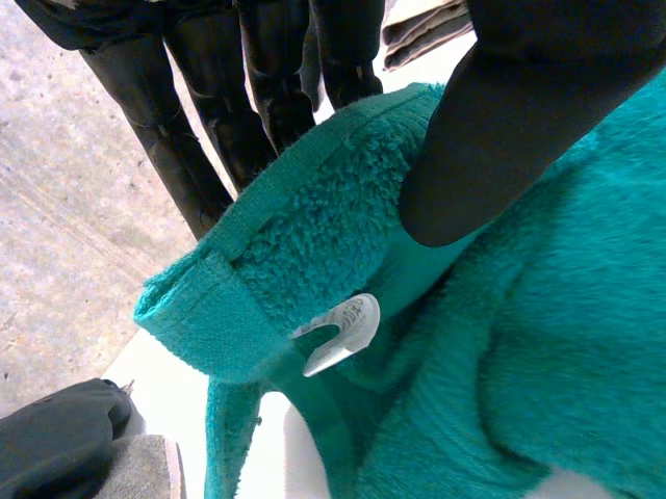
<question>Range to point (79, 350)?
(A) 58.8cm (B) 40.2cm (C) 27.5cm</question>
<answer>A</answer>
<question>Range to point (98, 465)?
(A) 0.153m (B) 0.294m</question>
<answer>B</answer>
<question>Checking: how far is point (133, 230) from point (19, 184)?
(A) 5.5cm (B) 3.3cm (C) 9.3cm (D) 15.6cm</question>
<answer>D</answer>
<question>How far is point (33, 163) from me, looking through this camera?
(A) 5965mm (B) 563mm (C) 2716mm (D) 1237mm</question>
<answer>B</answer>
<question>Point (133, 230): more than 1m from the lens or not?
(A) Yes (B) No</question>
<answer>B</answer>
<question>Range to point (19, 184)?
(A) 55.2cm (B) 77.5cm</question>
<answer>A</answer>
